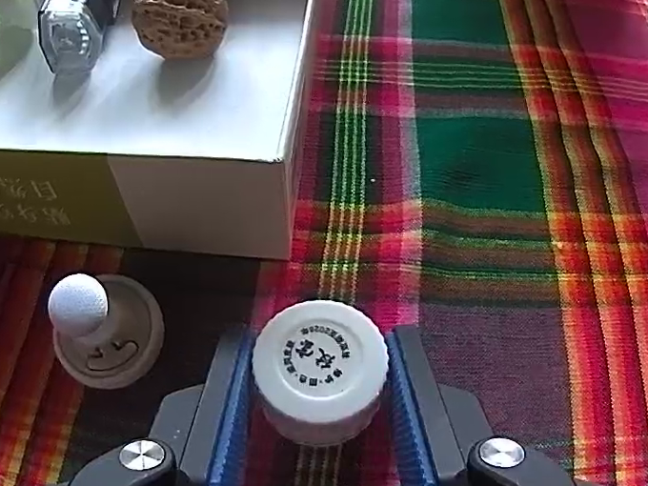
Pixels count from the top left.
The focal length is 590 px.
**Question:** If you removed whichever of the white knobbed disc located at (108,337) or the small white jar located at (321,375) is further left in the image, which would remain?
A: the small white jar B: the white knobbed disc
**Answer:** A

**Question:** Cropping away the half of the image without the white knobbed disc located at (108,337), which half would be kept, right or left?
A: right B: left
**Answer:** B

